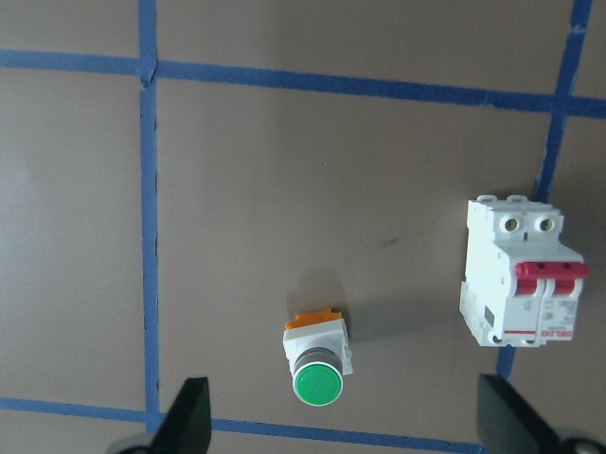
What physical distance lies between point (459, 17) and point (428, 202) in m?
0.104

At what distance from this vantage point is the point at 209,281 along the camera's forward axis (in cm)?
28.5

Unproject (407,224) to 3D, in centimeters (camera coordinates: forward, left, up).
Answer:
(26.9, -6.1, 0.0)

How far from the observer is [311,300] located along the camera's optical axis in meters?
0.284

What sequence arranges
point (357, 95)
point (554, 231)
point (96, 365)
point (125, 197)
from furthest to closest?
point (96, 365), point (125, 197), point (357, 95), point (554, 231)

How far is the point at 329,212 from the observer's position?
0.884ft

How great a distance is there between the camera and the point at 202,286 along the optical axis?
0.286 meters

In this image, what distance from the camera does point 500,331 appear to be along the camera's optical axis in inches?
8.46

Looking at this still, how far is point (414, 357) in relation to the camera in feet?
0.956

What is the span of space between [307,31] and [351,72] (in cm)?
3.3

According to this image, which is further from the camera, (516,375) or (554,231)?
(516,375)

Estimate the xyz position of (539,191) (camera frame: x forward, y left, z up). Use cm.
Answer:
(26.1, -13.8, 2.0)

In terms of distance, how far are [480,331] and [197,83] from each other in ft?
0.700

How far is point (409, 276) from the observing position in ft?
0.910

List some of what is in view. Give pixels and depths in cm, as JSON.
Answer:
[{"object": "green-capped button", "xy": [316, 368], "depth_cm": 22.9}]

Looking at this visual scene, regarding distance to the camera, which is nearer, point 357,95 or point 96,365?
point 357,95

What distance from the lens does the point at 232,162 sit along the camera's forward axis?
0.868ft

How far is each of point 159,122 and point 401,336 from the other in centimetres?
20.3
